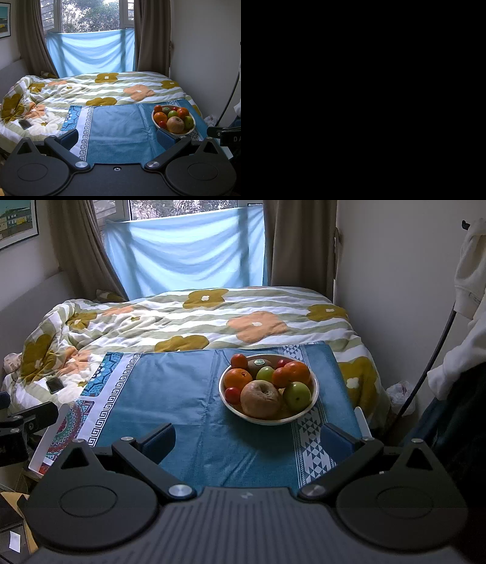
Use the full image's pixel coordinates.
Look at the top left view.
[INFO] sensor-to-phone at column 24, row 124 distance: 0.71 m.
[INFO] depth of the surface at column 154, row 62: 1.65 m.
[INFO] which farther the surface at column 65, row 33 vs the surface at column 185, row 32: The surface at column 65, row 33.
